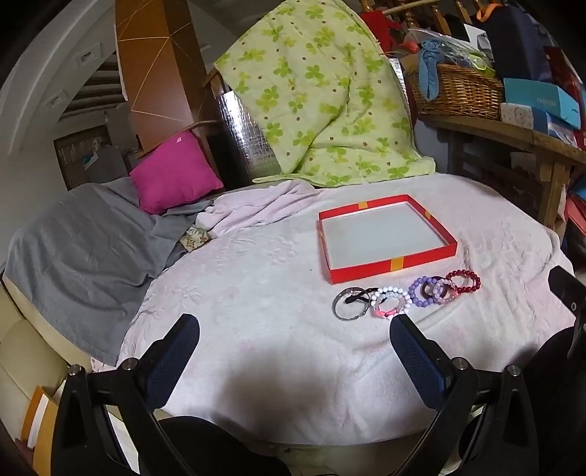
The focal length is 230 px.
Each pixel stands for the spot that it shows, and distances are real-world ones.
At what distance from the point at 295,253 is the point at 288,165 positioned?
0.68m

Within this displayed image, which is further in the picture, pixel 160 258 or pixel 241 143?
pixel 241 143

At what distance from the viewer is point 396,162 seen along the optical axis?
34.76 inches

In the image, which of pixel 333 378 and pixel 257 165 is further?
pixel 257 165

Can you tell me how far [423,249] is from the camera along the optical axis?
0.41 meters

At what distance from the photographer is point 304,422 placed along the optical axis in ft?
0.83

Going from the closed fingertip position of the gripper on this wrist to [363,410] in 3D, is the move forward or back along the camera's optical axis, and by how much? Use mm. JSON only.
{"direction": "forward", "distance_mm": 102}

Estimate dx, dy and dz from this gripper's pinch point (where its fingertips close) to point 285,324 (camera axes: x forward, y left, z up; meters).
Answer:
(0.231, 0.012, -0.088)

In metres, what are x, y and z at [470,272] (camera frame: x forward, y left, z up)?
(0.305, -0.316, -0.037)

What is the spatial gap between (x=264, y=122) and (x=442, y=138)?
1.02 metres

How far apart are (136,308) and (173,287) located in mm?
145

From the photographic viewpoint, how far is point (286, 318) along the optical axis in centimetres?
37.2

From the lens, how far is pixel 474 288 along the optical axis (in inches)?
11.14

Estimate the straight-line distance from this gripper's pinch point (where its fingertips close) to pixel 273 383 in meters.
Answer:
0.23

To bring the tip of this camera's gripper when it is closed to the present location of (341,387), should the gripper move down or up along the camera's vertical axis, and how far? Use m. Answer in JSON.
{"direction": "down", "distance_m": 0.147}

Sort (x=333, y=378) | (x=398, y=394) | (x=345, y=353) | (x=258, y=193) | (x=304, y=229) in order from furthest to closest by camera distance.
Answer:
(x=258, y=193) > (x=304, y=229) > (x=345, y=353) > (x=333, y=378) > (x=398, y=394)

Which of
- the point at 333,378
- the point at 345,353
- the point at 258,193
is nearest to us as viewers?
the point at 333,378

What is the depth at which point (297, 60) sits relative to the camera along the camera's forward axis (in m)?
0.81

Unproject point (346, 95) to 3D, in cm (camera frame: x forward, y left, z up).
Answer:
(89.6, -26.6, 77.6)

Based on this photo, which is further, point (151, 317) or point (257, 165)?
point (257, 165)

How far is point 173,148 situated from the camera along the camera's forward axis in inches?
33.60

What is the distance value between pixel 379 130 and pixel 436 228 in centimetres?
72.9

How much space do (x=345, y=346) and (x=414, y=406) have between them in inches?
5.37

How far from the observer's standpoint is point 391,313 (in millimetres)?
311

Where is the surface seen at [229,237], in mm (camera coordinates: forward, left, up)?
(731, 211, 46)

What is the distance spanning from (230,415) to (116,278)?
575 millimetres

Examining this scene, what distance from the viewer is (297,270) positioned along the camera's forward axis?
0.48 m
